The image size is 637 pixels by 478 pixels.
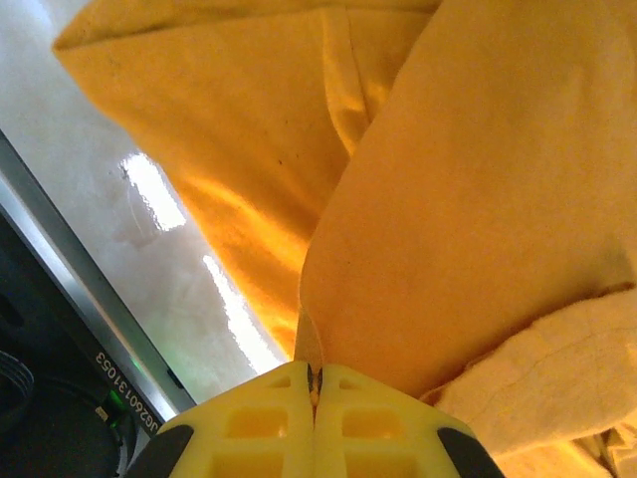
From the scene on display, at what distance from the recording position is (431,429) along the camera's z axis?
63 mm

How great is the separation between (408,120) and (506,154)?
3.9 cm

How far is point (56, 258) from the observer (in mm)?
155

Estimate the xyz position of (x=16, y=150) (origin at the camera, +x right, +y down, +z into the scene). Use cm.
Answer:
(-11.0, -3.4, 14.4)

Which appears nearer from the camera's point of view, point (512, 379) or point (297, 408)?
point (297, 408)

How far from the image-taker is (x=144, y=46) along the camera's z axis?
12.1 cm

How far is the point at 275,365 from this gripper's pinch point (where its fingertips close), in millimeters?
85

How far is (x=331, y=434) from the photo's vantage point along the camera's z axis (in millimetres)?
62

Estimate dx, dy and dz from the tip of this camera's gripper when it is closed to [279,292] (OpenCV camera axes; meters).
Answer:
(-0.014, -0.015, 0.061)

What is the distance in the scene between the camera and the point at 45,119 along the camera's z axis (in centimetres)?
14.2

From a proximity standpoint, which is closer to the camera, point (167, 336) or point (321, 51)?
point (321, 51)

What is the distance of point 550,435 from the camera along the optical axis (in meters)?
0.17

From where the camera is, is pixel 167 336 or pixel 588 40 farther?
pixel 167 336

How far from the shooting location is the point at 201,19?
0.13m

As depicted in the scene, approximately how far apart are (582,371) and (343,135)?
0.14m

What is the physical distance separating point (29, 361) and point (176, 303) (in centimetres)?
6.3

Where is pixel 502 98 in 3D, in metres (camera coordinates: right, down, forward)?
(0.066, -0.050, 0.135)

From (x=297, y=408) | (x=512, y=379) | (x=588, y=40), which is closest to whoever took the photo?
(x=297, y=408)

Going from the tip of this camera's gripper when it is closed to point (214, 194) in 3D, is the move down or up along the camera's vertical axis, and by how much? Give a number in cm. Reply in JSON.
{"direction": "up", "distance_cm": 5.1}

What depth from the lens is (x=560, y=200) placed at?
0.484 feet

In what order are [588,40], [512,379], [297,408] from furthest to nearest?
1. [512,379]
2. [588,40]
3. [297,408]

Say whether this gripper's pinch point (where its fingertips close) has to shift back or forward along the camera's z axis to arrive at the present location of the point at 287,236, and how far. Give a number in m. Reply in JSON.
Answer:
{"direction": "forward", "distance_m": 0.050}

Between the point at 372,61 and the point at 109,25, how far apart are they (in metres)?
0.09

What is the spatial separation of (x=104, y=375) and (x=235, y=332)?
0.190 ft

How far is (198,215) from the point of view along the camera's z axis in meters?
0.14

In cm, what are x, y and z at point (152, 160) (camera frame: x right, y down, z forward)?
(-6.0, -3.1, 14.8)

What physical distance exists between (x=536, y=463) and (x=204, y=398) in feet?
0.54
